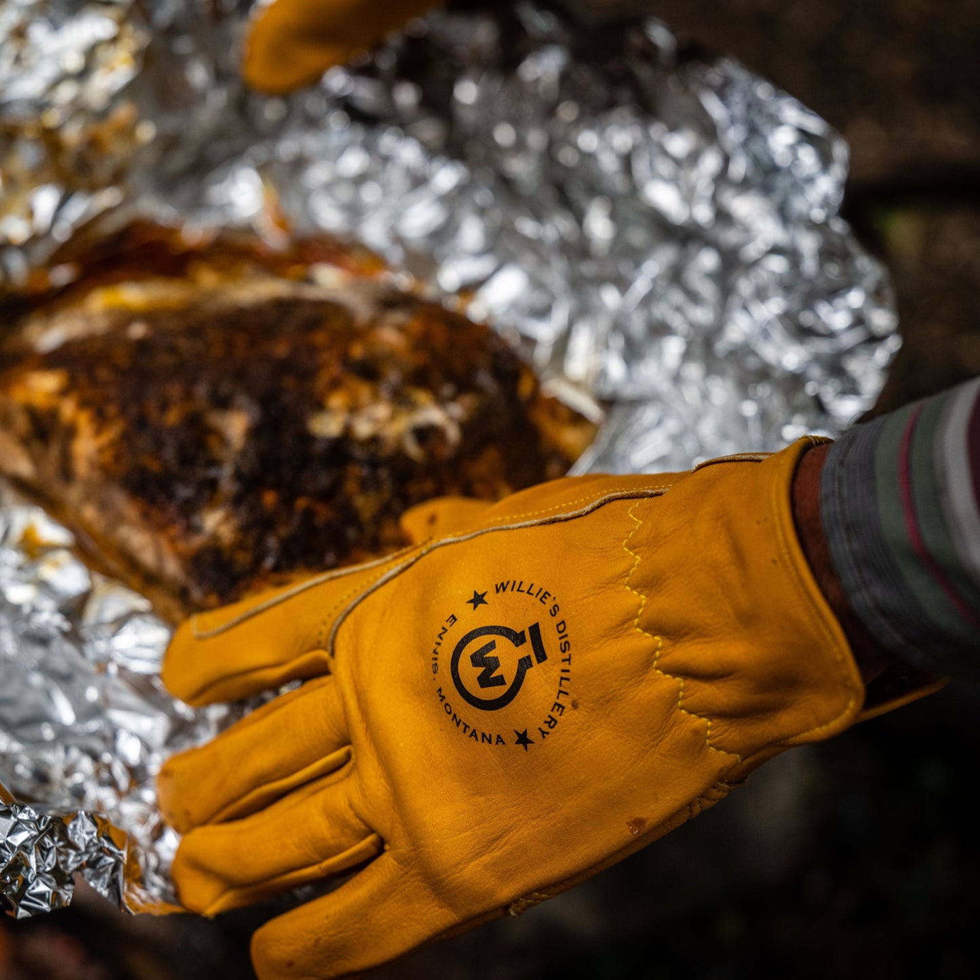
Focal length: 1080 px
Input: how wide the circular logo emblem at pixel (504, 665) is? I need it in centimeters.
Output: 5.7 cm
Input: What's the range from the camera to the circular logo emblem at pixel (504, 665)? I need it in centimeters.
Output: 36.6 cm
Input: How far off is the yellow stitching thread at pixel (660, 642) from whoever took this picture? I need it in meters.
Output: 0.352 m
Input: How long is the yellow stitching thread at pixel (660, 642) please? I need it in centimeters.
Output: 9.0 cm
